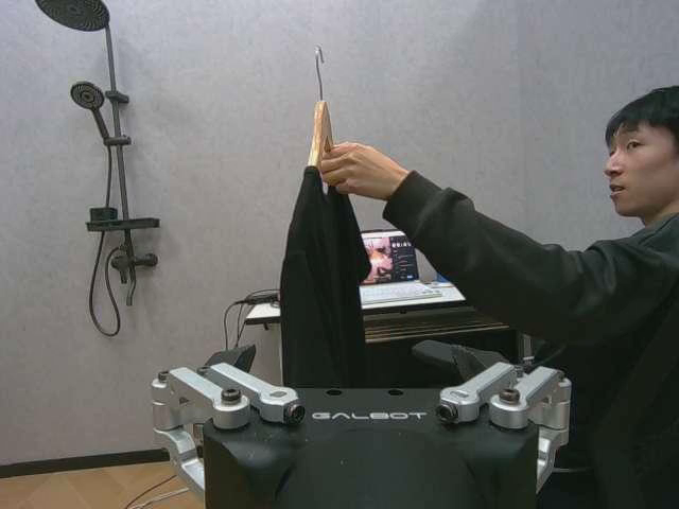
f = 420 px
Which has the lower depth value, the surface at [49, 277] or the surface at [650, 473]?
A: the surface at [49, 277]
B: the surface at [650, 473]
B: the surface at [650, 473]
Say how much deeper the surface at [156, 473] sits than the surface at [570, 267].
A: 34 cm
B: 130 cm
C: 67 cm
B: 130 cm
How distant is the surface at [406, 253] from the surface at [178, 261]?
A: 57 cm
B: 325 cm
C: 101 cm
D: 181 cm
C: 101 cm
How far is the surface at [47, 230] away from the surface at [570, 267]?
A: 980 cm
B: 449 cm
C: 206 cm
C: 206 cm
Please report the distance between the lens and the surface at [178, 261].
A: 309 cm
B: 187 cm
B: 187 cm
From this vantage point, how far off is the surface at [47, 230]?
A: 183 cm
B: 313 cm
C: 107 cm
A: 183 cm
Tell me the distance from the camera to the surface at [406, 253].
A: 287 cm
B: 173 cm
B: 173 cm
